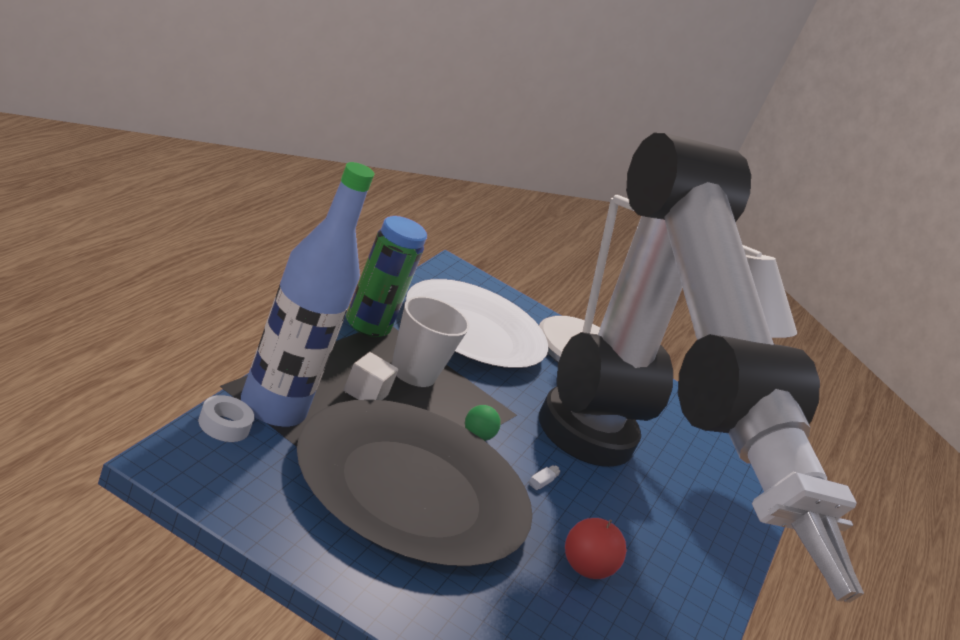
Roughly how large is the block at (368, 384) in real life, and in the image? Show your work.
Actual size ≈ 5.3 cm
Opposite edges: (362, 399), (379, 358)
Size in the image = √((379 − 362)² + (399 − 358)²) = 44 px
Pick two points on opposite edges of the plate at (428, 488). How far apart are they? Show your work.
Actual size ≈ 26.5 cm
Opposite edges: (303, 426), (525, 537)
Size in the image = √((525 − 303)² + (537 − 426)²) = 248 px
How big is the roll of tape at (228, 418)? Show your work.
Actual size ≈ 5.4 cm
Opposite edges: (201, 410), (250, 426)
Size in the image = √((250 − 201)² + (426 − 410)²) = 52 px
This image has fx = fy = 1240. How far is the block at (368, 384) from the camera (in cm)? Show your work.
Depth = focal length × actual size ÷ size in the image = 1240 × 5.3 ÷ 44 = 149.4 cm
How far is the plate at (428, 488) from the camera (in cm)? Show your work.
Depth = focal length × actual size ÷ size in the image = 1240 × 26.5 ÷ 248 = 132.5 cm
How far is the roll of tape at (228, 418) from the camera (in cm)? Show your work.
Depth = focal length × actual size ÷ size in the image = 1240 × 5.4 ÷ 52 = 128.8 cm
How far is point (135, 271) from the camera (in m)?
3.30
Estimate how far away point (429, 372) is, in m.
1.52
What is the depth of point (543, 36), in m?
4.48
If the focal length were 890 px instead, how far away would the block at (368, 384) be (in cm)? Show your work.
Depth = focal length × actual size ÷ size in the image = 890 × 5.3 ÷ 44 = 107.2 cm
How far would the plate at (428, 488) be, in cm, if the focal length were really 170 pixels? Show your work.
Depth = focal length × actual size ÷ size in the image = 170 × 26.5 ÷ 248 = 18.2 cm
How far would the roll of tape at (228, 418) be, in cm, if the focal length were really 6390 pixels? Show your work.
Depth = focal length × actual size ÷ size in the image = 6390 × 5.4 ÷ 52 = 663.6 cm
